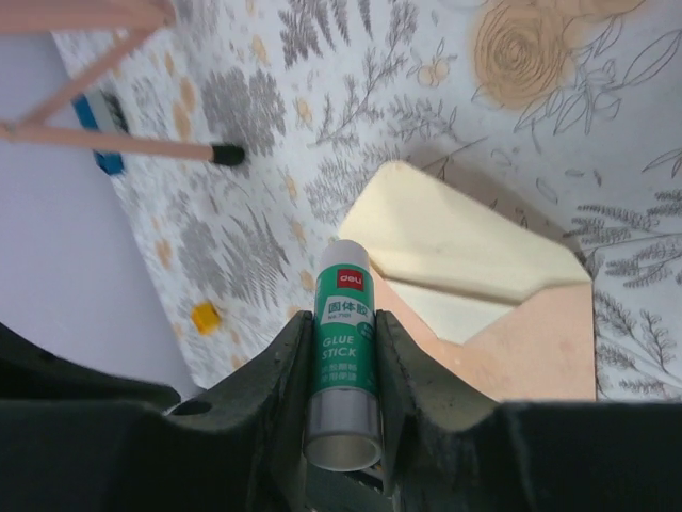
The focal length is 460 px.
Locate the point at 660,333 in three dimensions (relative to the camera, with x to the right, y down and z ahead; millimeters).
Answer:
(123, 30, 174)

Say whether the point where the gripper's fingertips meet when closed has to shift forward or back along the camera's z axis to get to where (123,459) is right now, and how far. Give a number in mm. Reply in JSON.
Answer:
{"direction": "back", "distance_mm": 118}

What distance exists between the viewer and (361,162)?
0.28 meters

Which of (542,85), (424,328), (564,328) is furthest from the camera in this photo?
(424,328)

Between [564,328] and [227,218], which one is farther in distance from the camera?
[227,218]

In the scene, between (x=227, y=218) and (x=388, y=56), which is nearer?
(x=388, y=56)

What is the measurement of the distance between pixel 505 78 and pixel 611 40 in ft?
0.14

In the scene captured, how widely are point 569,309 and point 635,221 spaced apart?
0.163ft

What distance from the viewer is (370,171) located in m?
0.27

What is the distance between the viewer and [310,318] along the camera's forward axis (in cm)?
13.1

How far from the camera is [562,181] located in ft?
0.60

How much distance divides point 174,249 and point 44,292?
315 mm

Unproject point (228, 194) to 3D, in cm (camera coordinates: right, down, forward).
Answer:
(-10.5, -5.7, 43.5)

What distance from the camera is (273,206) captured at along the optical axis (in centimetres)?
37.6

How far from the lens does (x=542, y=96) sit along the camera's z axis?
0.18 m

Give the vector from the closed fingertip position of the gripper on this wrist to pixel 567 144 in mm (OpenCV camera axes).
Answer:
(87, -63, 28)

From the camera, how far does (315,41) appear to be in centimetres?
26.9

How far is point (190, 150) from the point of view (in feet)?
1.17

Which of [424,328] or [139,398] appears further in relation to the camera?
[424,328]

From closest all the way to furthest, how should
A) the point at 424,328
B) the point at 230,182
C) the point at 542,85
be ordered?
the point at 542,85, the point at 424,328, the point at 230,182

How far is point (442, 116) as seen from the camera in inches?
8.62

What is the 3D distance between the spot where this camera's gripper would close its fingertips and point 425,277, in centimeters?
12.6

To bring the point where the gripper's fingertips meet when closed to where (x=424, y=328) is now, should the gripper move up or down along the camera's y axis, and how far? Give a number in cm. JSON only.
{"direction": "down", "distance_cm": 2.4}

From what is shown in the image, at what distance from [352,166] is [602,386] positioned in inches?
6.96

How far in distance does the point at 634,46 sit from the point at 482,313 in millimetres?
136

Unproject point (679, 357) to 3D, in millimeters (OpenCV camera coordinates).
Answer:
(129, 39, 172)

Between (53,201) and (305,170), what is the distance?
67.1cm
